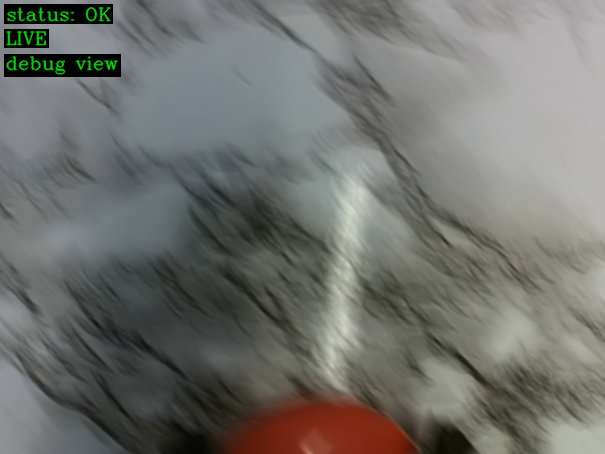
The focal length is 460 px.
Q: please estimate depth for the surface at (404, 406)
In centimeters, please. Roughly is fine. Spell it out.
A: Eleven centimetres
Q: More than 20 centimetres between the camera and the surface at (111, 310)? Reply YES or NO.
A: NO
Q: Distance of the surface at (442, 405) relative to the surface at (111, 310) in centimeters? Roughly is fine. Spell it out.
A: Eight centimetres
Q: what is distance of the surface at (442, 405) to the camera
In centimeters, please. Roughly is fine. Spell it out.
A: Eleven centimetres
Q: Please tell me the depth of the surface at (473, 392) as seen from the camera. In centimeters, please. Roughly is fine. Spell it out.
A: Eleven centimetres
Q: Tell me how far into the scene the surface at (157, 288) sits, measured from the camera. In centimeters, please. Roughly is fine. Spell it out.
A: Eleven centimetres
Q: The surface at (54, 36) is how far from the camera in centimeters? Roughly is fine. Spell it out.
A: Eleven centimetres
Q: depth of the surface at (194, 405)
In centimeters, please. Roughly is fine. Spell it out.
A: Ten centimetres
